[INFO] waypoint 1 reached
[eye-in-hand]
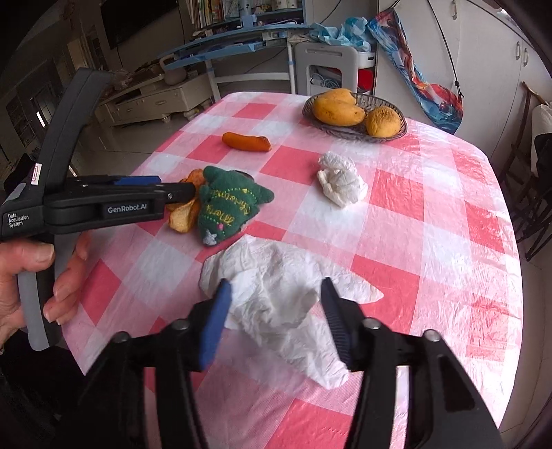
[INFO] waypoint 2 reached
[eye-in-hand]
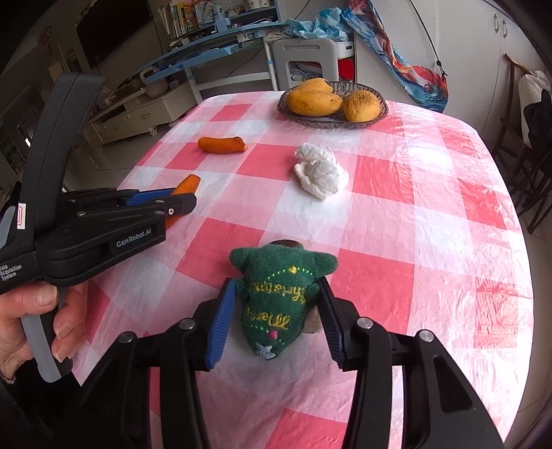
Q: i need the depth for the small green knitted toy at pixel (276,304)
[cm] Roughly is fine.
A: 10 cm
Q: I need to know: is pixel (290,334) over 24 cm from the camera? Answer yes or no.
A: No
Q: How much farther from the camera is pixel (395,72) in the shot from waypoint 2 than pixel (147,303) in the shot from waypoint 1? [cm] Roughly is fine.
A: 50 cm
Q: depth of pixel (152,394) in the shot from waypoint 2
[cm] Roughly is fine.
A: 10 cm
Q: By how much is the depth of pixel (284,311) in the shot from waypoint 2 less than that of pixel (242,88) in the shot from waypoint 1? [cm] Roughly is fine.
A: 123 cm
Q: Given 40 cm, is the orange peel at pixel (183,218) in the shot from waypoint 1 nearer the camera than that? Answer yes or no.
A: Yes
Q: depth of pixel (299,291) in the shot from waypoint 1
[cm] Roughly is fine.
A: 13 cm
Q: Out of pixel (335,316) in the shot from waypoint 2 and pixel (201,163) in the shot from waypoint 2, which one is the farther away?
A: Pixel (201,163) in the shot from waypoint 2
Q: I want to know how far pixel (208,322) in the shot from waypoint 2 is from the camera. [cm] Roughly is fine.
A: 8 cm
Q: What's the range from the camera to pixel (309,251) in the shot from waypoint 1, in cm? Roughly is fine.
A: 16 cm
